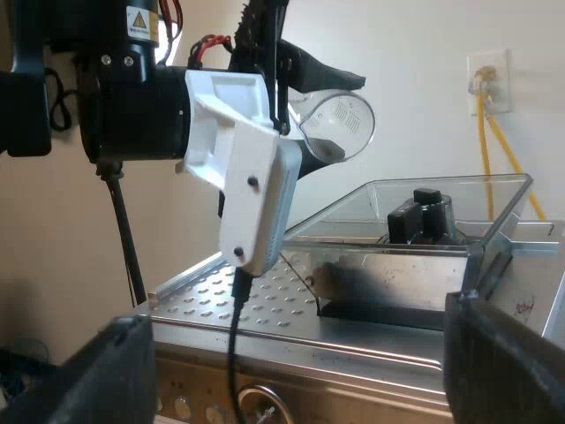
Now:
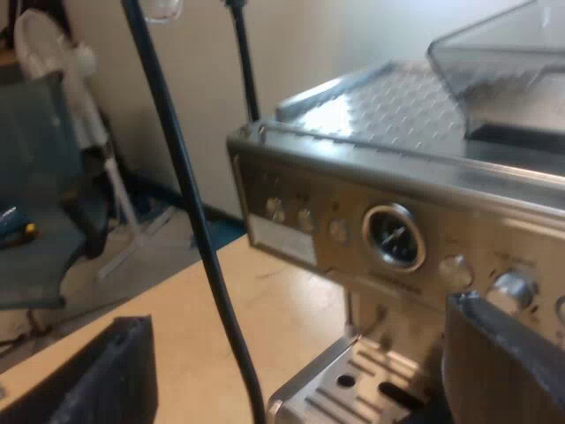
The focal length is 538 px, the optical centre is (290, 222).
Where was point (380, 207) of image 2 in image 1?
[251, 389]
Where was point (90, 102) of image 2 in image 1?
out of view
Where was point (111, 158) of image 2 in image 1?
out of view
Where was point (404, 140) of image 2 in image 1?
[267, 319]
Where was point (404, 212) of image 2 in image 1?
[272, 392]
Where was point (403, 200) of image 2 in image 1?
[270, 381]
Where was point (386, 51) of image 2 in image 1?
hidden
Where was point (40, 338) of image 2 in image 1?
out of view
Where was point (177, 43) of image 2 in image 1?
[52, 215]
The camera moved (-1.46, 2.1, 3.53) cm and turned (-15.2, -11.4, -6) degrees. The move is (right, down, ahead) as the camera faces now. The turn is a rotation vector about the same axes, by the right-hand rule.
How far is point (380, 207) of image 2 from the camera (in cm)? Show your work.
Same point in image 1: (251, 389)
Lens distortion: small
With the camera's turn undone = (251, 389) rotated by (15.2, 11.4, 6) degrees = (349, 242)
Disparity in y = 242 − 207 = 35 px
Pixels from centre = 242 − 222 = 20 px
Depth = (focal length × move down − pixels from centre × move ahead) / disparity = (538 × 2.1 − 20 × 3.53) / 35 = (1129.8 − 70.6) / 35 = 1059.2 / 35 = 30.3 cm
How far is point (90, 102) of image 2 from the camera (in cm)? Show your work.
Same point in image 1: out of view, so can't triangulate
Depth by eye ≈ 195.0 cm
